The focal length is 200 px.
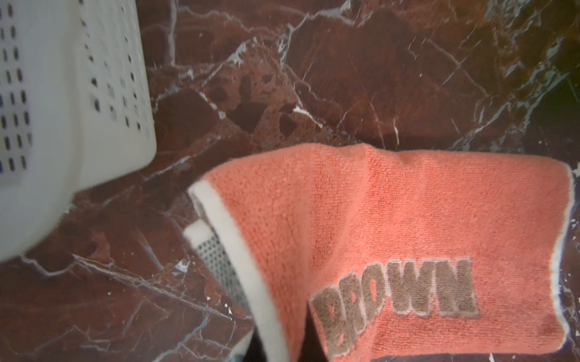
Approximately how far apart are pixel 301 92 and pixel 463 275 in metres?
0.175

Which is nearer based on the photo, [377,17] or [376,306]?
[376,306]

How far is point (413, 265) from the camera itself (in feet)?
0.475

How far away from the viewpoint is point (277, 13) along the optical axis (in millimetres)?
164

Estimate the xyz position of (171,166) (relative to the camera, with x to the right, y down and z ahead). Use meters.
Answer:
(-0.097, -0.011, 0.167)

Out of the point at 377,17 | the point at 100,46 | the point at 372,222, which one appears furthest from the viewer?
the point at 377,17

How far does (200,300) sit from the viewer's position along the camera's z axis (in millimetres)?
169

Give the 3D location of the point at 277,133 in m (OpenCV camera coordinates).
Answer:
(-0.009, -0.035, 0.166)

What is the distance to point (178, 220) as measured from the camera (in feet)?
0.552

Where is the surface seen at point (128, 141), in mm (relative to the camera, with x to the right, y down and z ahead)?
(-93, -21, 118)

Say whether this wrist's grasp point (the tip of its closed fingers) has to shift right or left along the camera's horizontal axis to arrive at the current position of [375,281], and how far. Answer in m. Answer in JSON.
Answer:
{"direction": "right", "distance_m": 0.060}

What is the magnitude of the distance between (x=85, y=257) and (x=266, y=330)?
195 mm

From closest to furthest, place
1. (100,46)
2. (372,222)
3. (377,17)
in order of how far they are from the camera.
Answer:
(100,46) < (372,222) < (377,17)

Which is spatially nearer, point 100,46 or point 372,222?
point 100,46

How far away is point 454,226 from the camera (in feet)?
0.480

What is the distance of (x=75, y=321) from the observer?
0.171 m

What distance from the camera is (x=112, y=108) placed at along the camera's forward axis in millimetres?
103

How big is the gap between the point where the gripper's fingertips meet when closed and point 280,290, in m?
0.027

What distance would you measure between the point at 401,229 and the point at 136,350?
23.2 cm

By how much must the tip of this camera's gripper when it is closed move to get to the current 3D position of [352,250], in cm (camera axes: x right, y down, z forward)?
(4.1, -0.9, 3.7)

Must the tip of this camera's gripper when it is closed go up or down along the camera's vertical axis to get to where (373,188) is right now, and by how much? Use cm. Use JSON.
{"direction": "up", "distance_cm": 4.6}

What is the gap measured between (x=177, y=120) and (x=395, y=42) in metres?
0.186

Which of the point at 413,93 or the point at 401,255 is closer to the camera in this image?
the point at 401,255

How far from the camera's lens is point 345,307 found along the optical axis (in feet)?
0.409

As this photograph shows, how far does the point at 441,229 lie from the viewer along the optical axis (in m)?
0.146

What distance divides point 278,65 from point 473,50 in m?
0.156

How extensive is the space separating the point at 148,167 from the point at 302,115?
13.2 cm
